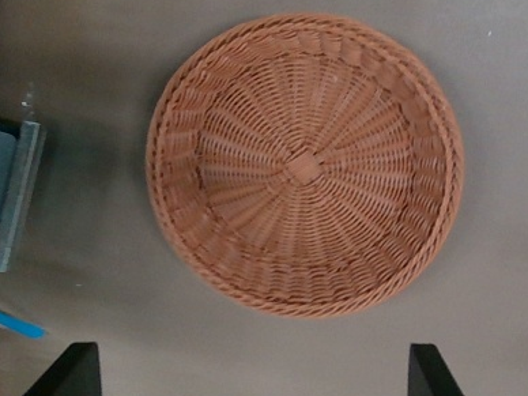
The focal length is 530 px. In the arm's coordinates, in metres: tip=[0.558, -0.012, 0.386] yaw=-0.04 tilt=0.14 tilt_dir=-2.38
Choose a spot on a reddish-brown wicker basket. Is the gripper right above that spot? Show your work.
Reddish-brown wicker basket: pixel (306, 165)
Spot straight below the gripper: (318, 136)
Error right in the image ≈ -0.013 m
Error up in the image ≈ -0.030 m
Image right, in the arm's axes = (cos(yaw), sin(yaw)) = (cos(-0.04), sin(-0.04)) = (0.999, -0.040)
Image up, in the arm's axes = (-sin(yaw), cos(yaw)) = (0.040, 0.999)
Move = error right × image right + error up × image up = -0.013 × (0.999, -0.040) + (-0.030) × (0.040, 0.999) = (-0.014, -0.029) m
Goal = tip + move = (0.558, -0.012) + (-0.014, -0.029) = (0.544, -0.041) m
Length of the move = √((-0.014)² + (-0.029)²) = 0.032 m
Lined up (within 0.02 m)? 0.032 ≥ 0.02, so no
